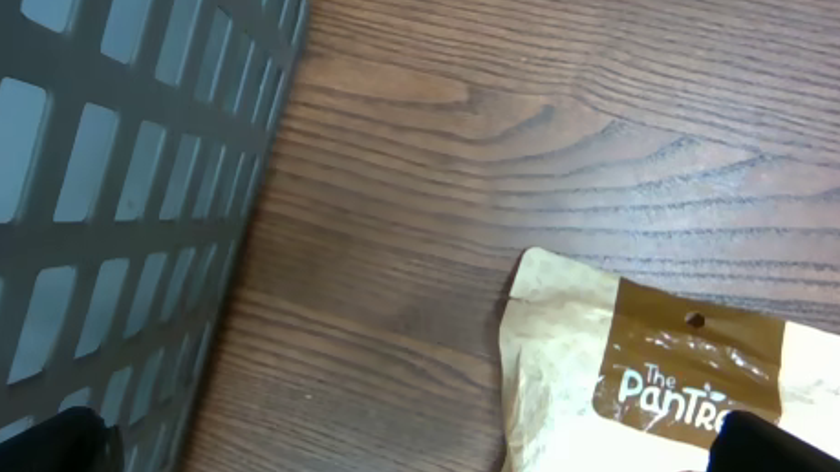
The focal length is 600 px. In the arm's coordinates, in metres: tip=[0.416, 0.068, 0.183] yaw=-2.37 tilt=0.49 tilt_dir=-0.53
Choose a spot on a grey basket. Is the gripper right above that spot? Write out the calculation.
Grey basket: pixel (53, 46)
Where the gripper would land: (448, 313)
Gap right in the picture: about -0.067 m
Gap up in the picture: about 0.069 m
Picture right, in the arm's axes = (cos(yaw), sin(yaw)) = (cos(-2.37), sin(-2.37)) = (-0.717, -0.697)
Picture up, in the arm's axes = (-sin(yaw), cos(yaw)) = (0.697, -0.717)
Move = gap right * picture right + gap up * picture up = -0.067 * (-0.717, -0.697) + 0.069 * (0.697, -0.717) = (0.096, -0.003) m
New position = tip + move = (0.416, 0.068) + (0.096, -0.003) = (0.512, 0.065) m
Length of the move = sqrt(0.096^2 + (-0.003)^2) = 0.096 m
Lined up (within 0.02 m)? 0.096 >= 0.02, so no
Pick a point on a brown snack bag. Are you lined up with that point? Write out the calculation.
Brown snack bag: pixel (635, 361)
Where the gripper would land: (448, 313)
Gap right in the picture: about 0.078 m
Gap up in the picture: about -0.014 m
Picture right, in the arm's axes = (cos(yaw), sin(yaw)) = (cos(-2.37), sin(-2.37)) = (-0.717, -0.697)
Picture up, in the arm's axes = (-sin(yaw), cos(yaw)) = (0.697, -0.717)
Move = gap right * picture right + gap up * picture up = 0.078 * (-0.717, -0.697) + (-0.014) * (0.697, -0.717) = (-0.066, -0.044) m
New position = tip + move = (0.416, 0.068) + (-0.066, -0.044) = (0.350, 0.024) m
Length of the move = sqrt((-0.066)^2 + (-0.044)^2) = 0.079 m
Lined up (within 0.02 m)? 0.079 >= 0.02, so no
